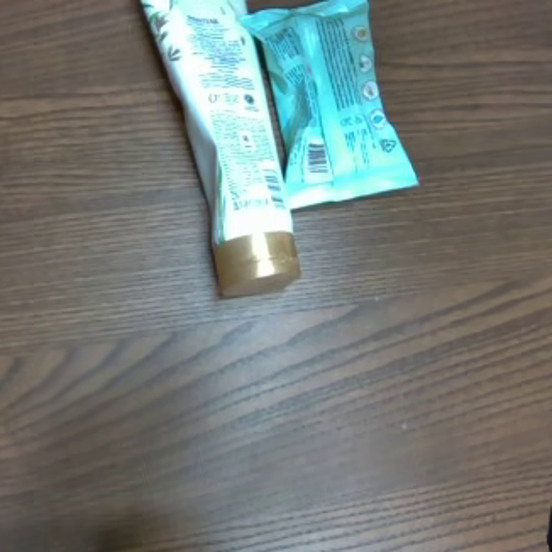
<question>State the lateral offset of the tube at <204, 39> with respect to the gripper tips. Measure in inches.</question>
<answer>1.2 in to the left, approximately.</answer>
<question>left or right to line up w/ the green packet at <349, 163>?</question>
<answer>Right!</answer>
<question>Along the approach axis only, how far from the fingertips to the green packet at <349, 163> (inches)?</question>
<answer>That'd be 10.7 in.</answer>
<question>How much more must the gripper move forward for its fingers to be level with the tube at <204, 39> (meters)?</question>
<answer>0.296 m along the approach axis.</answer>
